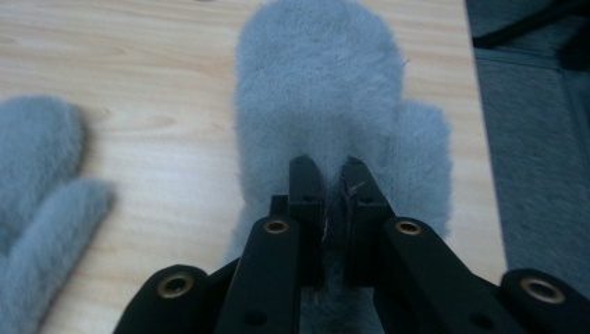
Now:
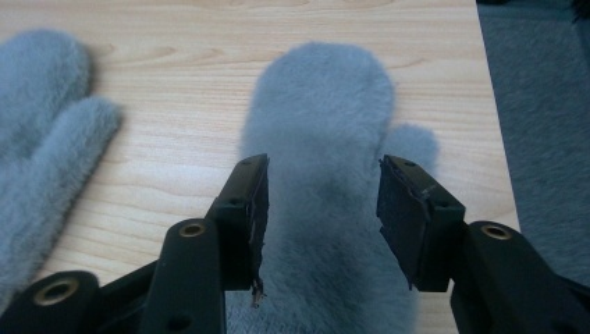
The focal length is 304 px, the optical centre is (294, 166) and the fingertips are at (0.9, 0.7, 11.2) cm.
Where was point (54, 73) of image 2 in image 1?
[44, 149]
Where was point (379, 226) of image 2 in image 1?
out of view
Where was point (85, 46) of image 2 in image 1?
[80, 111]
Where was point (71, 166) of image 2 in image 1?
[54, 264]
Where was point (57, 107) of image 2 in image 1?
[44, 188]
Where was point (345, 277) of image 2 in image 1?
out of view
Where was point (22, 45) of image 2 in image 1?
[12, 116]
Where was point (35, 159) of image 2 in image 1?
[14, 255]
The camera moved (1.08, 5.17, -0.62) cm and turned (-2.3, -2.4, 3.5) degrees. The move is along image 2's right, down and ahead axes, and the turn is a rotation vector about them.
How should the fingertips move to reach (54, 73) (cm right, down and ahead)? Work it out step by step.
Same point in image 1: (44, 149)
Lens distortion: small
Without the rotation = (44, 149) rotated by (2.3, 2.4, -3.5) degrees = (63, 152)
Shift in y = 152 - 73 = 79 px
Pixels from centre = 152 - 166 = -14 px
Depth = (focal length * move down - pixels from centre * move ahead) / shift = (304 * 5.17 - (-14) * (-0.62)) / 79 = (1571.68 - 8.68) / 79 = 1563 / 79 = 19.8 cm
Right of the camera ≈ -15.8 cm
Down from the camera ≈ -6.1 cm
From the fingertips = (right, down, depth) - fingertips = (-15.8, -6.1, 19.8) - (0.9, 0.7, 11.2) = (-16.7, -6.8, 8.6) cm
Between the fingers? no
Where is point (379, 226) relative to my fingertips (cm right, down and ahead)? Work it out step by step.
Same point in image 1: out of view, so can't triangulate
Depth by eye ≈ 15.5 cm
Right of the camera = (x - centre x) * depth / focal length = (379 - 294) * 15.5 / 304 = 4.3 cm
Down from the camera = (y - centre y) * depth / focal length = (226 - 166) * 15.5 / 304 = 3.1 cm
From the fingertips = (right, down, depth) - fingertips = (4.3, 3.1, 15.5) - (0.9, 0.7, 11.2) = (3.4, 2.4, 4.3) cm
Between the fingers? no
